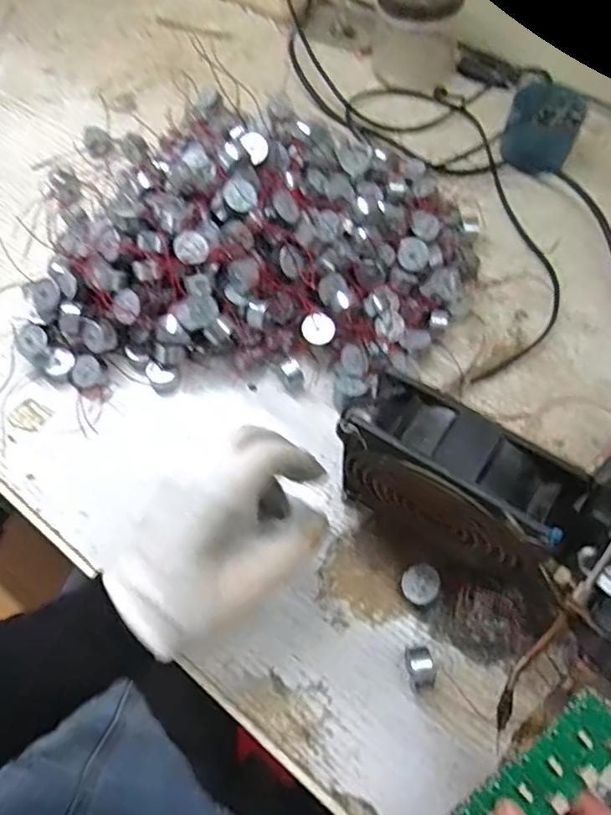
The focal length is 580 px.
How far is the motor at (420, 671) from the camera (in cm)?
33.8
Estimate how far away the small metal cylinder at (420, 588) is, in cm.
36.2
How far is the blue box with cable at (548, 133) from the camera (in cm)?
52.4
